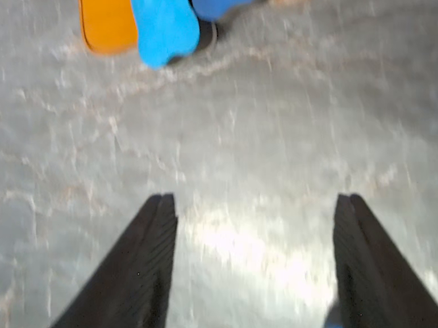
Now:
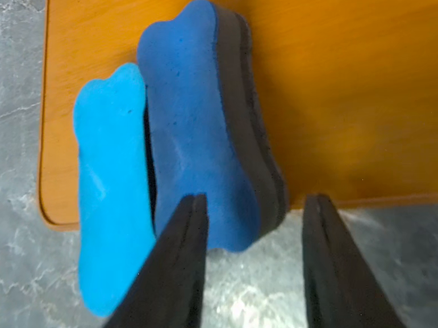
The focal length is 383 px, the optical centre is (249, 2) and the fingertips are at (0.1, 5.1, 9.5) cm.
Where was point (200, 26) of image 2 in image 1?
out of view
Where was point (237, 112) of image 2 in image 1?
out of view
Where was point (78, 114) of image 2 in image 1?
out of view
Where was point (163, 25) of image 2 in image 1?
out of view
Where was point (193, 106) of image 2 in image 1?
out of view
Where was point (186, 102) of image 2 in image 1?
out of view
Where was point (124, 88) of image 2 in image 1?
out of view
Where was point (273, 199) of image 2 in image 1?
out of view
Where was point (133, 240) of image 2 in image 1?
[177, 17]
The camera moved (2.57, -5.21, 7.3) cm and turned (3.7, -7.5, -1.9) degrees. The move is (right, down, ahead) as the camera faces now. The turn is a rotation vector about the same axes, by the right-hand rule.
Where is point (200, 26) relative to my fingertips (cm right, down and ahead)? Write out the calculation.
Same point in image 1: out of view, so can't triangulate
Depth by eye ≈ 12.6 cm
Right of the camera = (x - centre x) * depth / focal length = (200 - 249) * 12.6 / 383 = -1.6 cm
Down from the camera = (y - centre y) * depth / focal length = (26 - 2) * 12.6 / 383 = 0.8 cm
Offset = (right, down, depth) - fingertips = (-1.6, 0.8, 12.6) - (0.1, 5.1, 9.5) = (-1.7, -4.3, 3.1) cm
Would the fingertips close on that exact spot? no
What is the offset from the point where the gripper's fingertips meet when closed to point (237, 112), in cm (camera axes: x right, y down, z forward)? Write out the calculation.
Same point in image 1: out of view, so can't triangulate
Depth by eye ≈ 11.9 cm
Right of the camera ≈ -0.4 cm
Down from the camera ≈ 3.2 cm
Offset = (right, down, depth) - fingertips = (-0.4, 3.2, 11.9) - (0.1, 5.1, 9.5) = (-0.5, -1.9, 2.4) cm
Would the fingertips close on that exact spot? no
